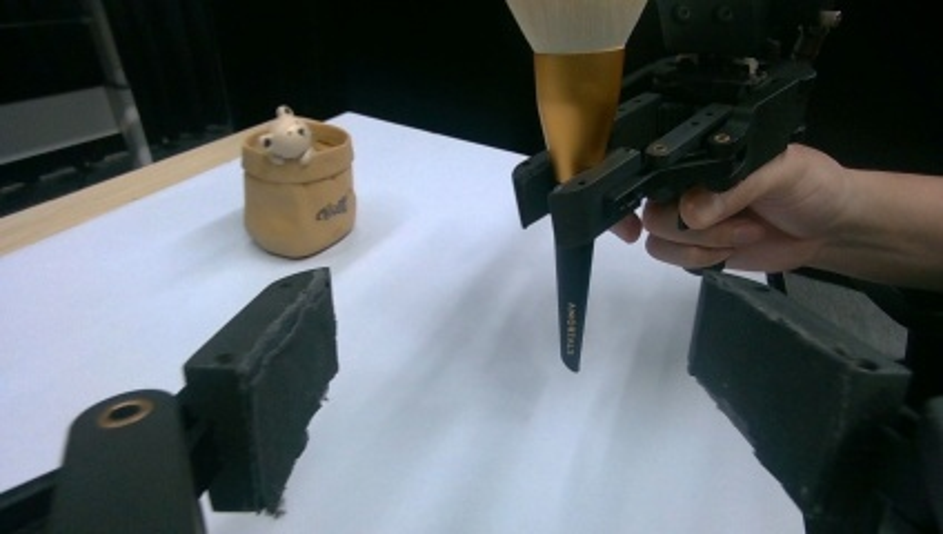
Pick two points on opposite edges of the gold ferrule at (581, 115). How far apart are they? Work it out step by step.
Physical span: about 2.6 cm
Edge pixels: (542, 118), (613, 114)
Span in the image = sqrt((613 - 542)^2 + (118 - 114)^2) = 71 px
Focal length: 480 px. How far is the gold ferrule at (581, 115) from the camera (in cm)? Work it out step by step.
Depth = focal length * physical span / span in the image = 480 * 2.6 / 71 = 17.6 cm
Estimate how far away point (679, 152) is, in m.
0.174
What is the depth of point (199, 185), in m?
0.437
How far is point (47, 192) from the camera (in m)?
1.667
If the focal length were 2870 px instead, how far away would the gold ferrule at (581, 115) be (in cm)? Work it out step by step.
Depth = focal length * physical span / span in the image = 2870 * 2.6 / 71 = 105.1 cm
